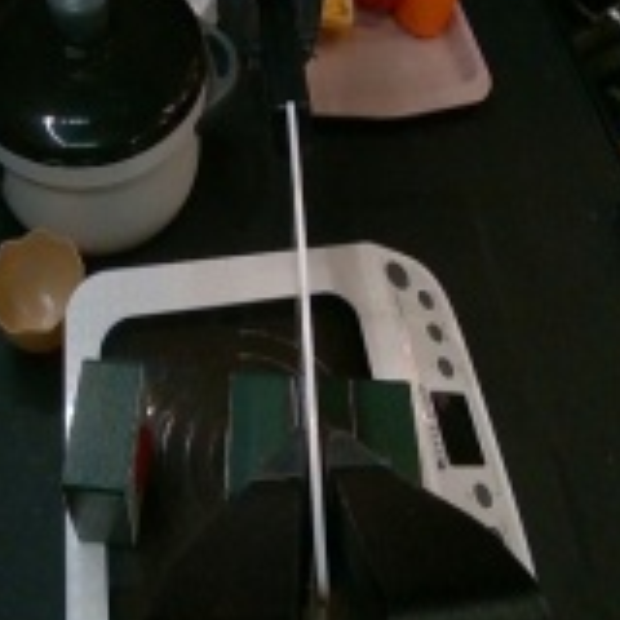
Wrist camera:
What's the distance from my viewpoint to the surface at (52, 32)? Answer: 28.4cm.
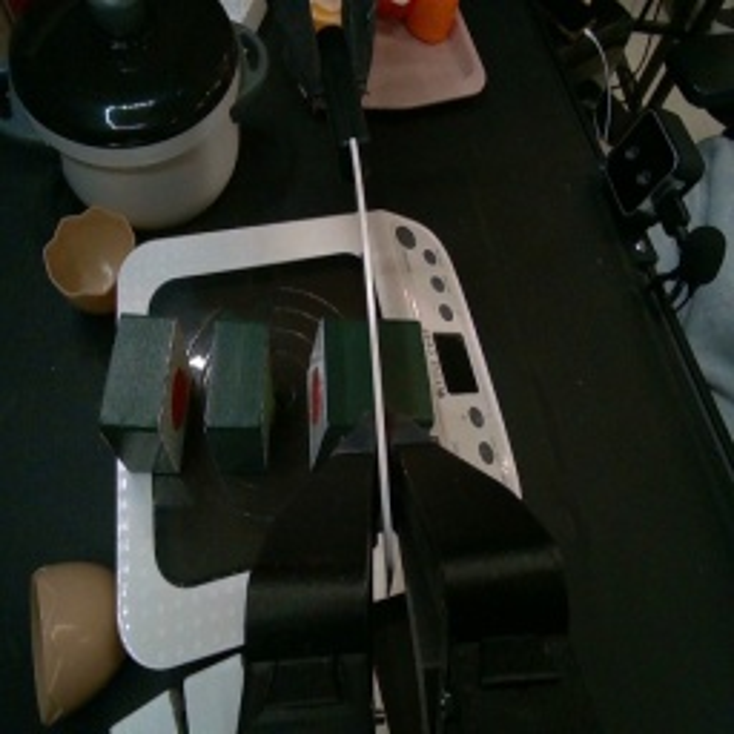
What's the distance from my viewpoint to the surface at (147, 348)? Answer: 16.6cm.
